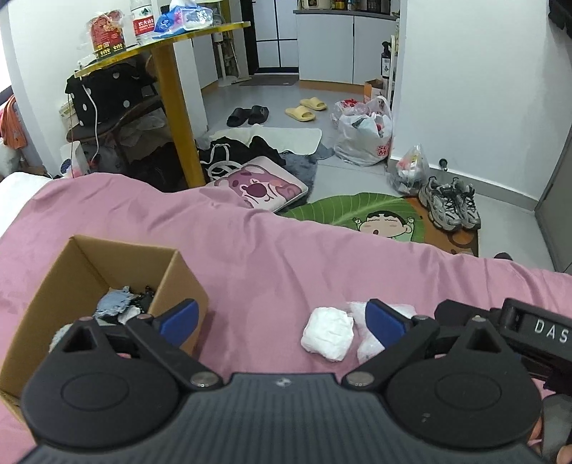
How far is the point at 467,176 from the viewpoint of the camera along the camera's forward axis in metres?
0.993

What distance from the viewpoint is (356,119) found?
1.043m

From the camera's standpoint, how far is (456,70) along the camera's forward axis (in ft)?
2.320

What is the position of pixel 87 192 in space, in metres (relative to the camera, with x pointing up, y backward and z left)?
(0.088, -0.406, 0.377)

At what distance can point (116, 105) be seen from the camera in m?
0.891

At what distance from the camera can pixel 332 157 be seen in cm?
124.1

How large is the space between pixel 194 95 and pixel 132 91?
0.475 m

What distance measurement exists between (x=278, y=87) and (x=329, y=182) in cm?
149.9

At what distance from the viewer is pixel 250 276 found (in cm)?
27.9

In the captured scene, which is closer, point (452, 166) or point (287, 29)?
point (452, 166)

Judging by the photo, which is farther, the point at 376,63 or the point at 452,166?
the point at 376,63

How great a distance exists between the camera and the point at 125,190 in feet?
1.302

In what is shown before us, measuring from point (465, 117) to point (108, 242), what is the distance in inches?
48.06

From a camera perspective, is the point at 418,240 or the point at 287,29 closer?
the point at 418,240

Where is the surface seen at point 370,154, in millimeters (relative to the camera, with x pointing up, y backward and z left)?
(385, -1124, -402)

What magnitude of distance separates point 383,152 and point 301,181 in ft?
1.350

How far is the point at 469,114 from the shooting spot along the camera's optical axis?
808 mm

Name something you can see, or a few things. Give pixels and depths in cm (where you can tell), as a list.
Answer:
- pink bedsheet [286,257]: 29.1 cm
- yellow round table [171,106]: 73.2 cm
- clear plastic bag [363,344]
- pink cushion [257,186]: 95.6 cm
- green cartoon rug [361,214]: 96.7 cm
- open cardboard box [168,278]: 18.2 cm
